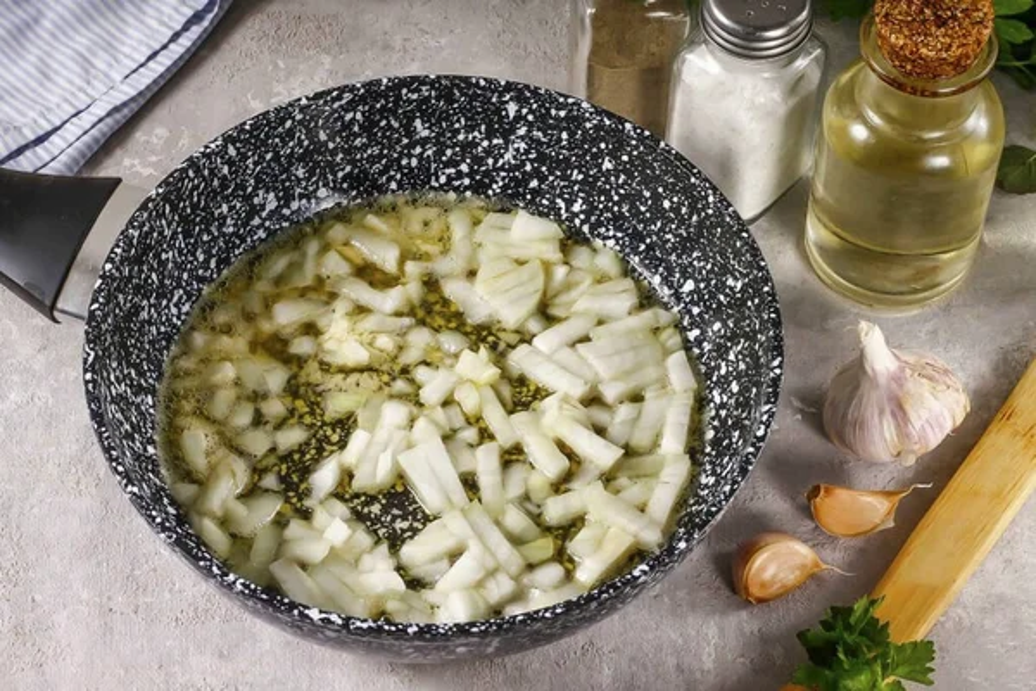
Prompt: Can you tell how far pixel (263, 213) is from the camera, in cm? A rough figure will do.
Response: 94 centimeters

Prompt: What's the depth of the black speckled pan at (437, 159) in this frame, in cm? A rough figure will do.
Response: 95 centimeters

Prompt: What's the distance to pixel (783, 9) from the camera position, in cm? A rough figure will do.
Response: 90 centimeters

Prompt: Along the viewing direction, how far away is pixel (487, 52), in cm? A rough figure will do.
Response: 102 centimeters

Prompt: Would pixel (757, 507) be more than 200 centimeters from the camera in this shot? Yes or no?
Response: No

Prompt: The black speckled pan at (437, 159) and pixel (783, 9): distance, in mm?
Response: 140 millimeters

